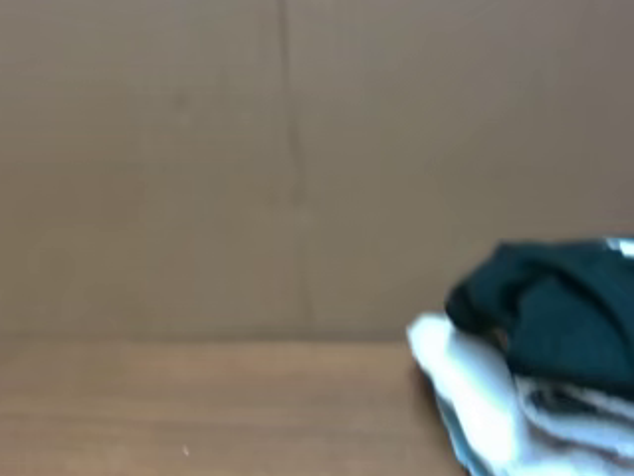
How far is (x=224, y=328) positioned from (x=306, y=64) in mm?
277

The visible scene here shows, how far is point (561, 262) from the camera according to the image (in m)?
0.403

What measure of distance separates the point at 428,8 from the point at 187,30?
0.678ft

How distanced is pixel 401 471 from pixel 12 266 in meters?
0.471

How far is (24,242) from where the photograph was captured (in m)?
0.660

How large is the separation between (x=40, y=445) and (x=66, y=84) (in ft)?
1.087

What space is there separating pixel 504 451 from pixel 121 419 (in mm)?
308

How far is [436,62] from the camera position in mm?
562

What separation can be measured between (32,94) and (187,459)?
37.9cm

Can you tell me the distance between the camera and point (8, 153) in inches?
24.67

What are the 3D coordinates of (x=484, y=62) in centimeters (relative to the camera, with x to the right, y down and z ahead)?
(13.6, -14.5, 55.9)

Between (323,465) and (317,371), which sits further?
(317,371)

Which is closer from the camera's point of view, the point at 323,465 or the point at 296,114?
the point at 323,465

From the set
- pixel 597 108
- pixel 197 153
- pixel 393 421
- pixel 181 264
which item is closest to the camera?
pixel 393 421

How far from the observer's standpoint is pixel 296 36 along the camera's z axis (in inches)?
22.24

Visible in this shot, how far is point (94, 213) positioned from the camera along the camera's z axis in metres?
0.638

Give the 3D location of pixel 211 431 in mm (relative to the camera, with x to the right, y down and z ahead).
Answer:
(-85, 154, 501)

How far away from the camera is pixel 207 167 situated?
60.9 cm

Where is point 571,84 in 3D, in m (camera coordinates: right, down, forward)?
(0.206, -0.125, 0.558)

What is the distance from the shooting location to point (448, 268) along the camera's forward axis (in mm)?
620

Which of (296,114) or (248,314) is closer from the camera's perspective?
(296,114)

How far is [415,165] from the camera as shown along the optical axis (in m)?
0.591

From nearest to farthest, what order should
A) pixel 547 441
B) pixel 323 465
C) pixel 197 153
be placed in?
pixel 547 441, pixel 323 465, pixel 197 153
